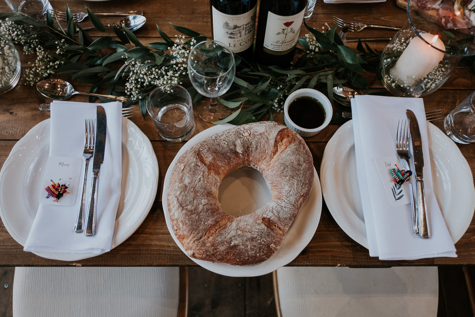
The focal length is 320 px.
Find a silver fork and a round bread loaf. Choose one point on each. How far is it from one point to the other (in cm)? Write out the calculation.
Silver fork: at (405, 157), depth ≈ 56.5 cm
Round bread loaf: at (206, 181), depth ≈ 50.5 cm
Difference across the image ≈ 34.7 cm
Depth difference = 56.5 - 50.5 = 6.0 cm
Total distance = √(difference across the image² + depth difference²) = √(34.7² + 6.0²) = 35.2 cm
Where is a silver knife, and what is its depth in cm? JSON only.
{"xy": [96, 168], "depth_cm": 55.2}
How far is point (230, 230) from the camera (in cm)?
47.8
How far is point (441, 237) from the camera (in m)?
0.511
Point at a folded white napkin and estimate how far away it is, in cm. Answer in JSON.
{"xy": [373, 190], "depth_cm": 54.0}
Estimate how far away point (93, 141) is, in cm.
57.4
